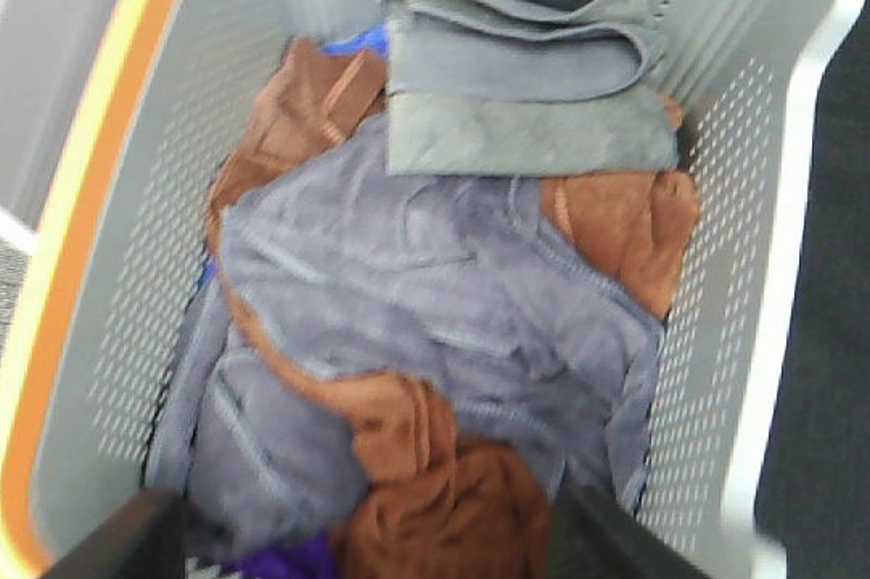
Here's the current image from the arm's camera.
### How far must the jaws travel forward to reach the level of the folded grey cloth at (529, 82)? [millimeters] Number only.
356

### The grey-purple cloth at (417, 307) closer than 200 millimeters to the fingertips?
no

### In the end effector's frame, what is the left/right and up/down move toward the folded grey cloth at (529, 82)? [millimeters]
right: 95; up: 47

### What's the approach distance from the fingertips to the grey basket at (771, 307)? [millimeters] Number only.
175

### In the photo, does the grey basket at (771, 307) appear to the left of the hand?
no

